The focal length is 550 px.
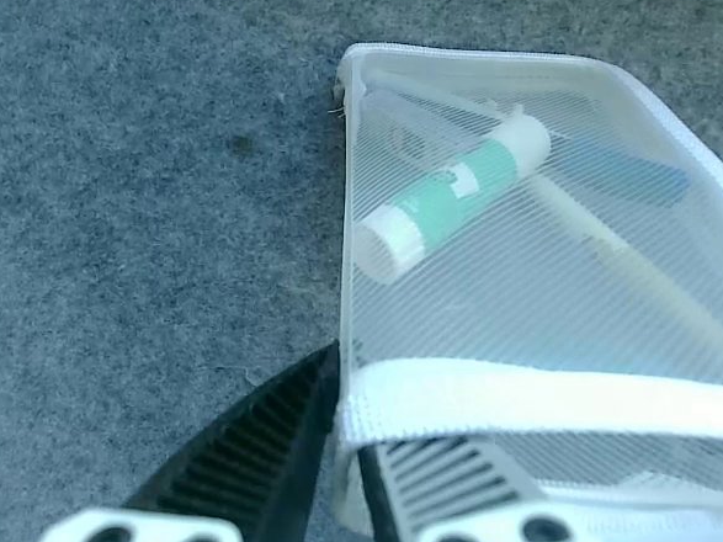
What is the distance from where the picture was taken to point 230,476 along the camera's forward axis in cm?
8.9

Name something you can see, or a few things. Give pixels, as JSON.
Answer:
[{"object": "green-and-white glue stick", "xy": [450, 197]}, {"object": "white pen", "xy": [628, 259]}]

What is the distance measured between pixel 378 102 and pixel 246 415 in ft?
0.61

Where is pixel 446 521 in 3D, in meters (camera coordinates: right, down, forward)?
(0.011, 0.033, 0.072)

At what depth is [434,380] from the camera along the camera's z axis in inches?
3.82

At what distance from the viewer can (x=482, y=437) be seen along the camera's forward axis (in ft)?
0.29

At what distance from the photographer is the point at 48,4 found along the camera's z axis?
0.28 metres

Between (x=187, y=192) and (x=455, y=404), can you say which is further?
(x=187, y=192)

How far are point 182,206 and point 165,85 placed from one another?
6.0 cm

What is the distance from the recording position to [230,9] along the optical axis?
0.27 metres

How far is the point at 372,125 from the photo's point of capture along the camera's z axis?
0.25m

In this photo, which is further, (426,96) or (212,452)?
(426,96)

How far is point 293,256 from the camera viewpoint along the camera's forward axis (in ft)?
0.84

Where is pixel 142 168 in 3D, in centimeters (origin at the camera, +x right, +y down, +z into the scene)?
(-10.4, -4.9, 26.5)

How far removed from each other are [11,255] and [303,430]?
0.742 ft

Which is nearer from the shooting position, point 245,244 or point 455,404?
point 455,404

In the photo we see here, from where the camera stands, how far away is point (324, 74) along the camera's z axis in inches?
10.42

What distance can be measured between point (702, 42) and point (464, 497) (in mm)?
263
